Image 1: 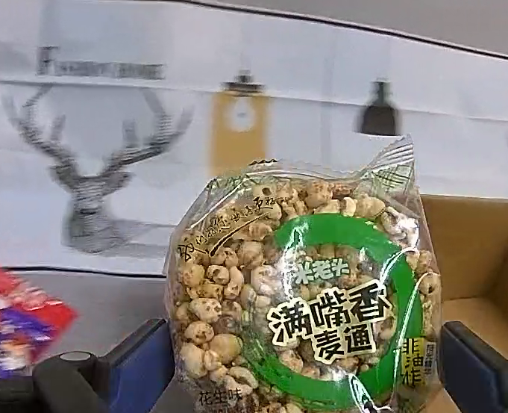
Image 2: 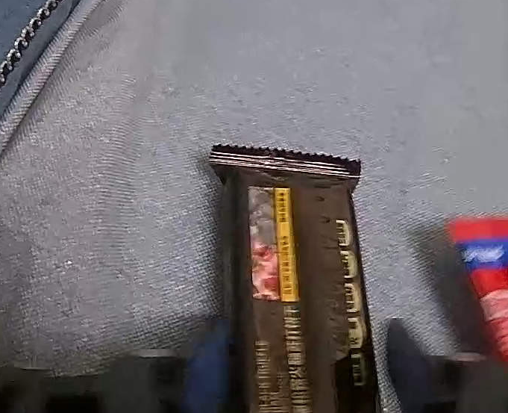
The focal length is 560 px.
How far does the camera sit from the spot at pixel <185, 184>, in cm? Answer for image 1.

57.7 centimeters.

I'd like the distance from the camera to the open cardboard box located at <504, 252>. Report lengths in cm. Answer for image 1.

45.5 centimeters.

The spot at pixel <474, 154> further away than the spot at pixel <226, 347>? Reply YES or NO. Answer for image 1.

YES.

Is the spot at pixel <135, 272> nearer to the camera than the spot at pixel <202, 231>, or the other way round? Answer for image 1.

The spot at pixel <202, 231>.

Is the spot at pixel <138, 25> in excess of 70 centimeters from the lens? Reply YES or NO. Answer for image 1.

NO.

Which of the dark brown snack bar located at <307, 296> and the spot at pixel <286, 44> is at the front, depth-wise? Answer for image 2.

The dark brown snack bar located at <307, 296>.

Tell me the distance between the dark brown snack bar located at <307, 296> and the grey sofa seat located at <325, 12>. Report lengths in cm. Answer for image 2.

18.3 centimeters.

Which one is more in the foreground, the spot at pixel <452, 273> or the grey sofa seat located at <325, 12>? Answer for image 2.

The spot at pixel <452, 273>.

